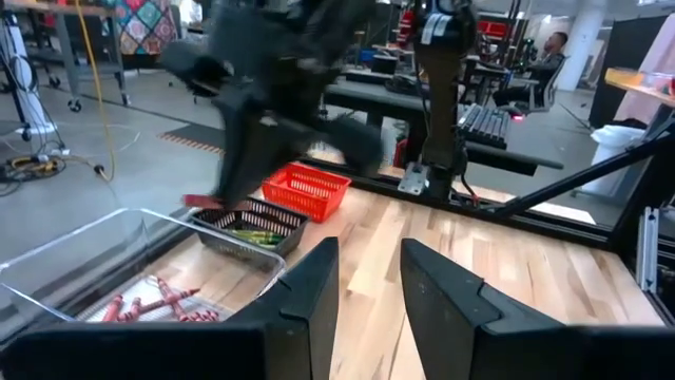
Q1. Which sits in front relative to the camera, point [315, 165] or point [165, 129]?
A1. point [315, 165]

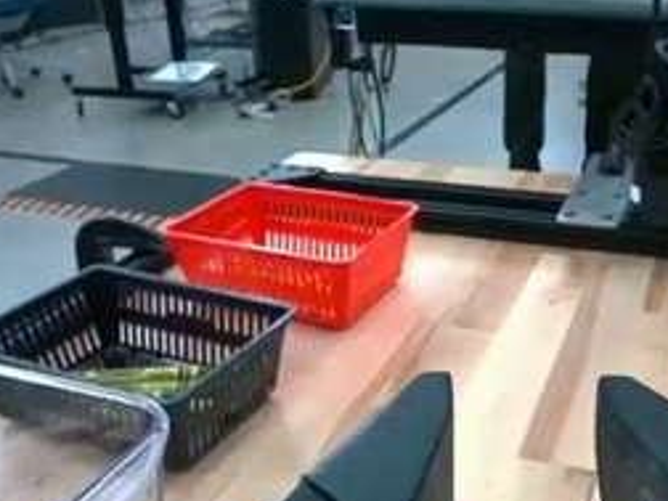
Q2. Which sits in front relative to the camera, point [473, 72] or point [388, 367]?
A2. point [388, 367]

